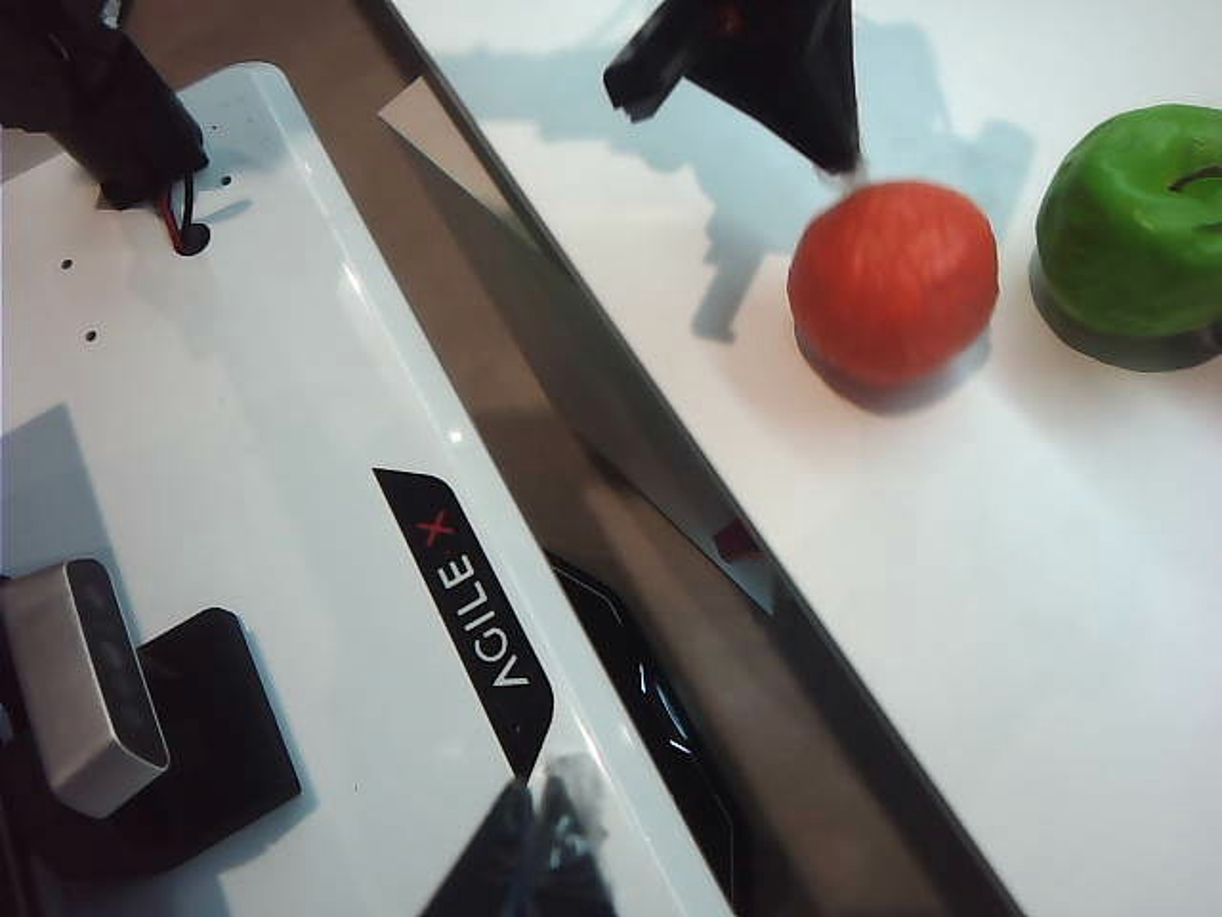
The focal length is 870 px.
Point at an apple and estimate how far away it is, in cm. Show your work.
Position in the image: (892, 272)
Endpoints: (789, 284), (997, 284)
Size in the image = 997 − 789 = 208 px
Physical size ≈ 7.1 cm
Depth = focal length × physical size ÷ size in the image = 870 × 7.1 ÷ 208 = 29.7 cm
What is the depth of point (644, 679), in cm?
102.0
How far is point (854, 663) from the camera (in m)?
0.319
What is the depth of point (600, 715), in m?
0.335
